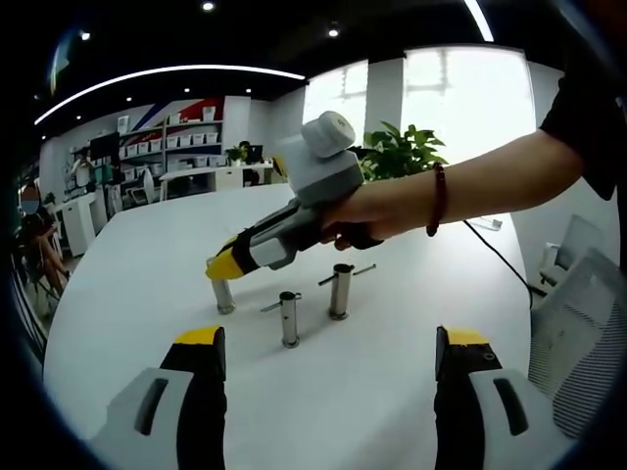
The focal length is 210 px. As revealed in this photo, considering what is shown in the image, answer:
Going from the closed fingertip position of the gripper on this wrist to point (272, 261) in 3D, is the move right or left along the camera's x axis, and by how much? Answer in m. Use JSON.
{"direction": "left", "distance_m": 0.051}

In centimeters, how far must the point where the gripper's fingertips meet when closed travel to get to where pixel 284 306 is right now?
6.2

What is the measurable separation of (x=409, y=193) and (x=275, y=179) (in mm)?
3737

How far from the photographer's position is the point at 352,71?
9.400 ft

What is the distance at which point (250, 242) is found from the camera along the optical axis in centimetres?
18.0

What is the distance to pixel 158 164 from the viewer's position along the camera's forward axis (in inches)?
133.60

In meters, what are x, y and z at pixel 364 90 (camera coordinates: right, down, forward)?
(0.653, -2.477, 2.798)

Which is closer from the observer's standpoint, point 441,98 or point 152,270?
point 152,270

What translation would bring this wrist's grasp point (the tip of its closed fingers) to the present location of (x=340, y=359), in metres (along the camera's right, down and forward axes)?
(0.010, 0.058, 0.058)

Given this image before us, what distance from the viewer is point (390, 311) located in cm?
24.1

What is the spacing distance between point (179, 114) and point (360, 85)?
420.1cm

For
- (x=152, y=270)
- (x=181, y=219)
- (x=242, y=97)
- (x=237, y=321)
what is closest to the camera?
(x=237, y=321)

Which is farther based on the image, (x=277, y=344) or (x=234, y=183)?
(x=234, y=183)

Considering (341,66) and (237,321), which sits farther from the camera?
(341,66)

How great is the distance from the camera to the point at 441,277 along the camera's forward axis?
0.318m

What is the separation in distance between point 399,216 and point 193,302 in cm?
26.4

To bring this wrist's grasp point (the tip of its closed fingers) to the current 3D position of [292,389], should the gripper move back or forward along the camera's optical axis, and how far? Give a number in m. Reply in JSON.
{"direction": "forward", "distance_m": 0.024}

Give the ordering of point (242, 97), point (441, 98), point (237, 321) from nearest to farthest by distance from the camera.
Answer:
1. point (237, 321)
2. point (441, 98)
3. point (242, 97)

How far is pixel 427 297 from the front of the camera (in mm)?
268

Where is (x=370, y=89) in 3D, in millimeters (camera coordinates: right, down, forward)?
(703, -2332, 2595)

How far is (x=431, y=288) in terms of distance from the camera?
288mm

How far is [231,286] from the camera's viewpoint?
0.265 meters

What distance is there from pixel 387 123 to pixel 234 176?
2.509 meters

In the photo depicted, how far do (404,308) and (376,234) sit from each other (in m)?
0.119

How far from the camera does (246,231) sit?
0.220 metres

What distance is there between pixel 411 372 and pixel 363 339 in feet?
0.211

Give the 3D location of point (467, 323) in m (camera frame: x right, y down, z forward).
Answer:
(0.187, 0.113, 0.210)
